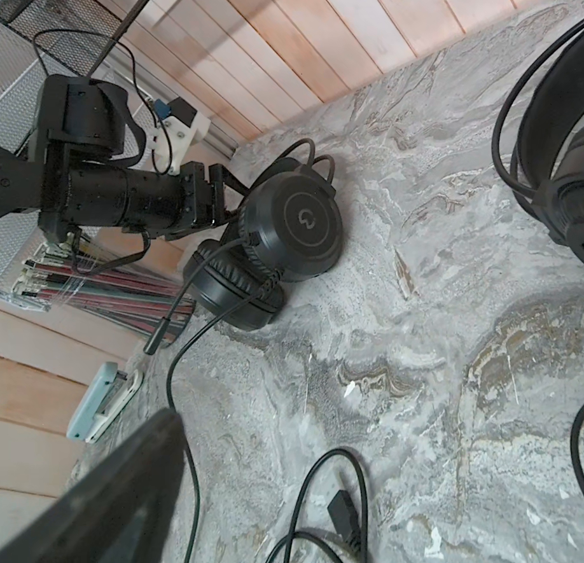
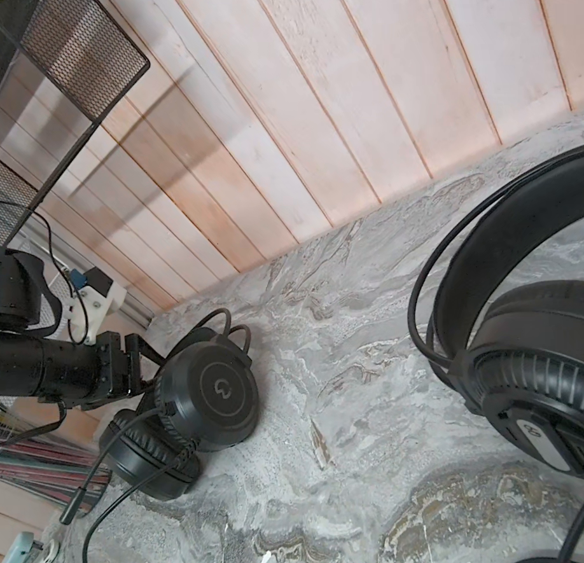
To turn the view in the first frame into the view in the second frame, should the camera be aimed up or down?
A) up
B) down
A
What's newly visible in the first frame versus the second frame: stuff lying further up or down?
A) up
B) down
B
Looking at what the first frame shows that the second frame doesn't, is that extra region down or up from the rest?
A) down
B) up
A
